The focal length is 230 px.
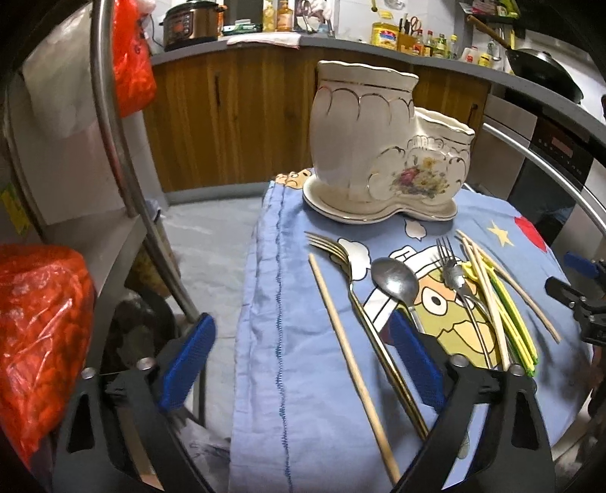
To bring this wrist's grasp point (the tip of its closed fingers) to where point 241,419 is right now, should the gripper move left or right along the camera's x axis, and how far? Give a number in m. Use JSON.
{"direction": "left", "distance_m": 0.035}

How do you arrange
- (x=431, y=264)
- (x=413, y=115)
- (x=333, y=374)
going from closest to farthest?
(x=333, y=374), (x=413, y=115), (x=431, y=264)

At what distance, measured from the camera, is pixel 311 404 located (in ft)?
0.372

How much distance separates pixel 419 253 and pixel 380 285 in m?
0.066

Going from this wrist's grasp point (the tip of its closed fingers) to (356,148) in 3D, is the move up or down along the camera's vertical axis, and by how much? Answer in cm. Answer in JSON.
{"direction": "up", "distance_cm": 11.2}

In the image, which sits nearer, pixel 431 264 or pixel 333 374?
pixel 333 374

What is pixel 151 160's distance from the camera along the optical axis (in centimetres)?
87.9

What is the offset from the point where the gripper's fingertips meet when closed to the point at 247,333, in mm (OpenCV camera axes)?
(-37, 20, 16)

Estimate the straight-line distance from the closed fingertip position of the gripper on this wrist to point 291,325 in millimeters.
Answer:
25

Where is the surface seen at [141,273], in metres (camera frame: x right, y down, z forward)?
(-0.484, 0.068, 0.570)

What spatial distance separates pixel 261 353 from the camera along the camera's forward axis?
13.4cm

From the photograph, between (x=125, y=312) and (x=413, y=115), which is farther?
(x=125, y=312)

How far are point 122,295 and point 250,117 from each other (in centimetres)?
82.5

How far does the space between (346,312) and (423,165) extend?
0.145 m

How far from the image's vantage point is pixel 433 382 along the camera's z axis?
0.202 feet

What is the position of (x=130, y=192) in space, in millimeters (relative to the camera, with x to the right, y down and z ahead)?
(-270, -92, 283)

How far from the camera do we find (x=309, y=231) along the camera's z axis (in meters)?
0.221

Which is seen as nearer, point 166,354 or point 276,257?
point 166,354

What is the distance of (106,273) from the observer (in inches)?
8.78

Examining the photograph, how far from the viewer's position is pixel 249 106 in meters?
0.824

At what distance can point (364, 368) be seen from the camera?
13.2 cm

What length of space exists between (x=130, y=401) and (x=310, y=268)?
0.523 feet

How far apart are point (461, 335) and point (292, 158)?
3.395 feet

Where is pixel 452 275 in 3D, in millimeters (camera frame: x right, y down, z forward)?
(138, 23, 185)

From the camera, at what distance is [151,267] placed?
0.593 m

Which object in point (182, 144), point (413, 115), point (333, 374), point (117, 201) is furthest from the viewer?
point (182, 144)
